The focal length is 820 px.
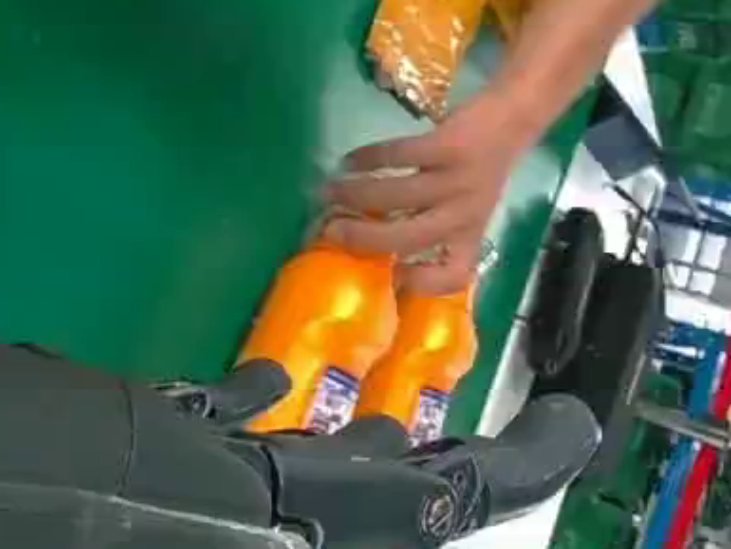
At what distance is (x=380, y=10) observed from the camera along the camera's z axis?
0.492m

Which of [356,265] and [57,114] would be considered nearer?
[57,114]

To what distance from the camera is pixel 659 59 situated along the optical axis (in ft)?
8.721

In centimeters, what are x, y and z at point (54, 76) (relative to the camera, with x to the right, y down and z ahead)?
(-12.3, -7.8, 32.2)

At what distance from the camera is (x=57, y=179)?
339 mm

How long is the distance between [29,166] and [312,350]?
0.177 m

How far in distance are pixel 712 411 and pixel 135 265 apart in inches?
85.51

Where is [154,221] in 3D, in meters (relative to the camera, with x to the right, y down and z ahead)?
(-0.100, -0.026, 0.394)

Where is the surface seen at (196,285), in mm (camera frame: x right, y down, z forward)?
(-88, 5, 433)

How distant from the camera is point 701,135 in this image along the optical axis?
2537 mm

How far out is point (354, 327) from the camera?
453 millimetres

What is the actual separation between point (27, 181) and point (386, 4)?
10.15 inches

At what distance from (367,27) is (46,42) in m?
0.227

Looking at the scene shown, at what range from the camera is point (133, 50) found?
350 mm

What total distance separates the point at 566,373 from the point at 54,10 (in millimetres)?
791

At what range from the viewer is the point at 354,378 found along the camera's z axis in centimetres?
46.3

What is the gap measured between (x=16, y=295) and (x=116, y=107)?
89 mm

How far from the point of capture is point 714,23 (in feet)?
8.534

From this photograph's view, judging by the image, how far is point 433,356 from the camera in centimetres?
56.9
